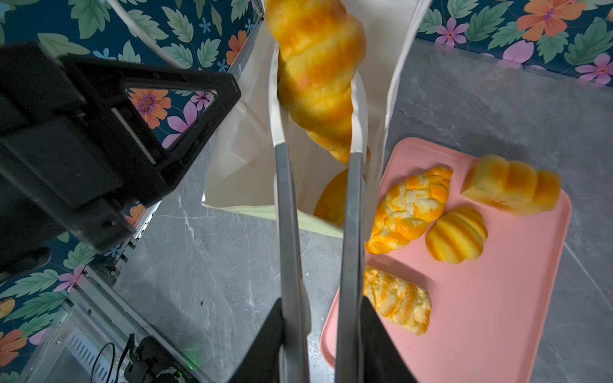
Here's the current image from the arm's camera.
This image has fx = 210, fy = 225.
[request] What's the camera depth reading for the croissant @ (411, 209)?
A: 0.34 m
B: 0.73 m
C: 1.58 m
D: 3.42 m
[reply] A
[request] Camera-to-long braided loaf @ (315, 72) range?
A: 0.08 m
B: 0.13 m
C: 0.04 m
[reply] B
[request] depth check: the spot at (235, 31) beyond the square loaf @ (512, 185)?
A: No
B: Yes
[reply] B
[request] Depth of the spot at (444, 276) from the viewer?
A: 0.34 m
B: 0.65 m
[reply] A
[request] Which is nearer to the camera, would you say: the round roll @ (456, 235) or the spot at (392, 176)?
A: the round roll @ (456, 235)
B: the spot at (392, 176)
[reply] A
[request] Judging by depth only, is the flaky pastry @ (398, 298) nearer to the viewer than the spot at (474, 61)?
A: No
B: Yes
[reply] B
[request] distance from camera to the pink tray @ (497, 315)?
A: 0.31 m
B: 0.58 m
[reply] A
